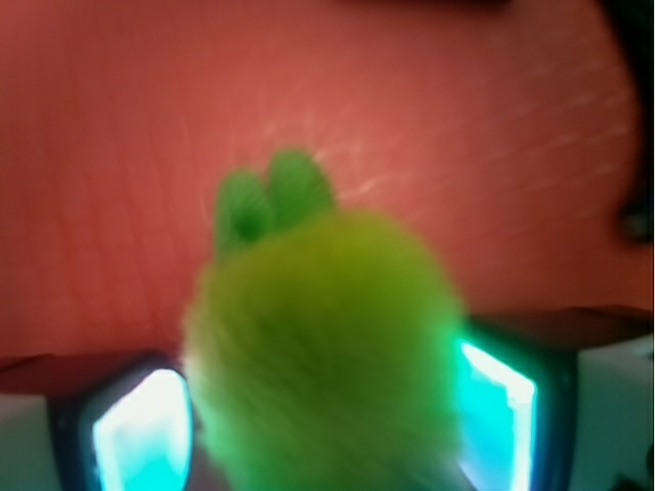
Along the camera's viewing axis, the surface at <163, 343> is 6.9cm out.
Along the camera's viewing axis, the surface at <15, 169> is 7.4cm out.
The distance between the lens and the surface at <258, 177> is 7.1cm.
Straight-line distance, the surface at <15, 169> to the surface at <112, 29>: 4.0cm.
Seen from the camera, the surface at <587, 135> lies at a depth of 7.4cm.
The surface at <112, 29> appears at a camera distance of 7.5cm.
